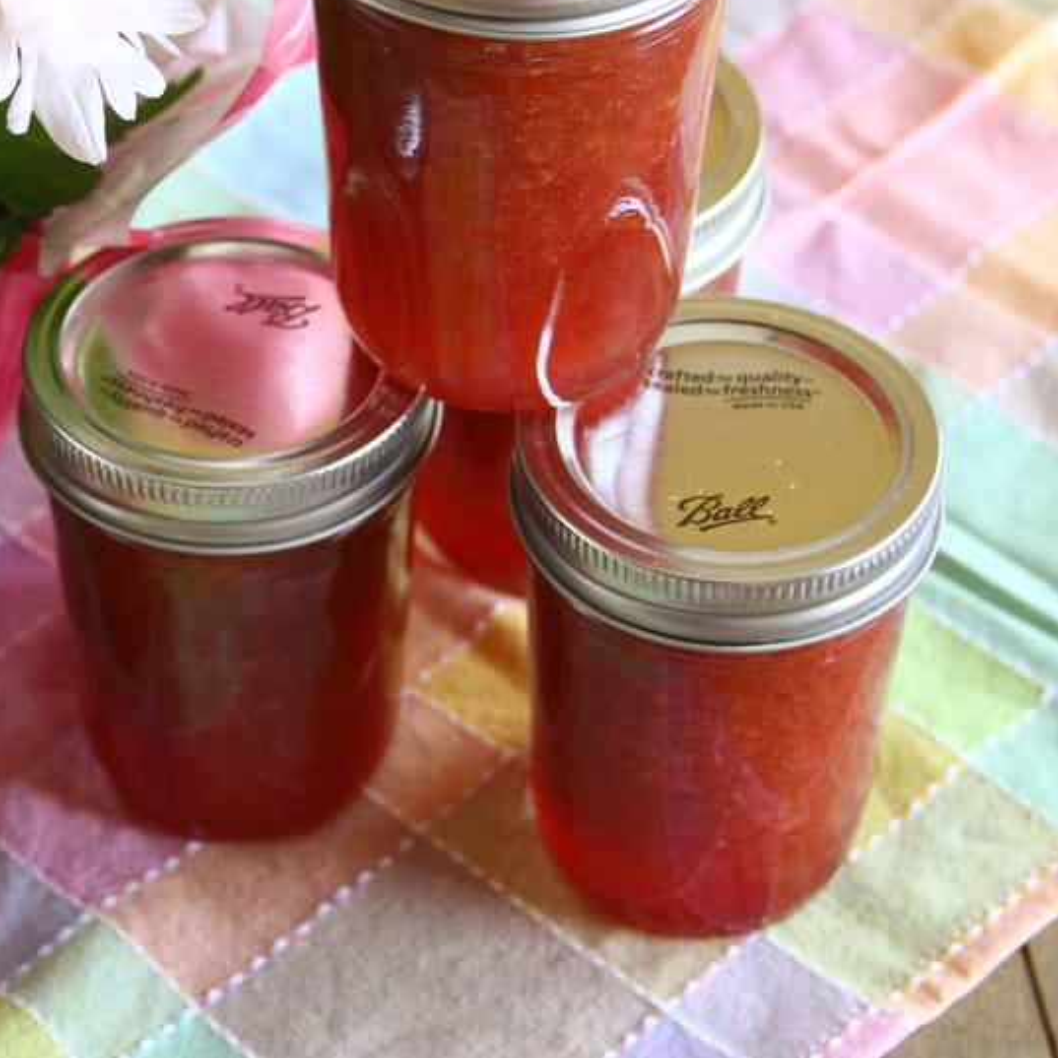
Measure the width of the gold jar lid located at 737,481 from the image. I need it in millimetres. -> It's about 72 millimetres across.
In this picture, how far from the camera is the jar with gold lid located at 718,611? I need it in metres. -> Looks like 0.583 metres.
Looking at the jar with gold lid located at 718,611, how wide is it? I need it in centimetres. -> Best guess: 6.2 centimetres.
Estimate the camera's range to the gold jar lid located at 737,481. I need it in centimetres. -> It's 60.6 centimetres away.
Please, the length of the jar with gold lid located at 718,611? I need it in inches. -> Roughly 4.3 inches.
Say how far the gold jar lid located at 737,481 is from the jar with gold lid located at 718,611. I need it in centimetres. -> Straight line: 3.2 centimetres.
